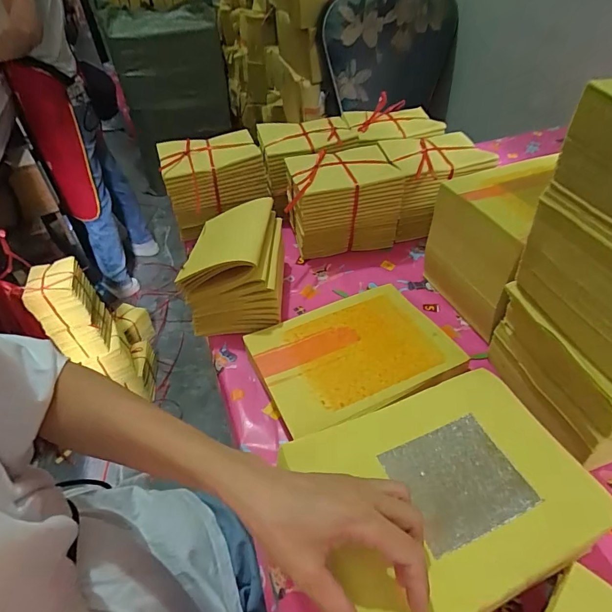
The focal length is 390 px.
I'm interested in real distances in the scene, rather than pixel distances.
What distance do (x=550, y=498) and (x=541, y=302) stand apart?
0.17 m

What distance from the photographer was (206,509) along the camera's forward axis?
0.53 m

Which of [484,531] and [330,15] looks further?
[330,15]

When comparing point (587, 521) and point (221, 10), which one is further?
point (221, 10)

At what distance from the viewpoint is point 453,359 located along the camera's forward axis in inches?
18.32

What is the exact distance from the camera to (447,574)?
0.934ft

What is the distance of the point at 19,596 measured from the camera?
200 millimetres

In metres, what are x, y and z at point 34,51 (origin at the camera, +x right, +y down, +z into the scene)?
(-0.789, -0.740, 1.133)

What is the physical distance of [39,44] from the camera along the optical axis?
1.15 meters

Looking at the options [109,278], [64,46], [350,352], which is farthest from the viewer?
[109,278]

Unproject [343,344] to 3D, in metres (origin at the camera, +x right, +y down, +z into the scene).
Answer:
(0.047, 0.048, 0.488)

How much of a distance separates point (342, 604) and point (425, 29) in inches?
56.97

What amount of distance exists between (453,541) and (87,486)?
1.337 ft

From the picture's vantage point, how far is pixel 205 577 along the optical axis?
0.46 metres

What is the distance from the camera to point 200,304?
0.51 metres

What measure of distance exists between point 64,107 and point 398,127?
1.19m

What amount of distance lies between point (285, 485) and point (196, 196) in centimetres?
48.1

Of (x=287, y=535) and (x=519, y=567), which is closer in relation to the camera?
(x=287, y=535)

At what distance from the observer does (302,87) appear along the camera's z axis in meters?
1.32

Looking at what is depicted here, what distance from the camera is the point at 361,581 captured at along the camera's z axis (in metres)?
0.28

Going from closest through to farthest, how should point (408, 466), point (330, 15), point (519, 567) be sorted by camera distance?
1. point (519, 567)
2. point (408, 466)
3. point (330, 15)

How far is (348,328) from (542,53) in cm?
116.9

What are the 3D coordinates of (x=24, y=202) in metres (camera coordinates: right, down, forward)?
(-0.904, -0.333, 1.251)
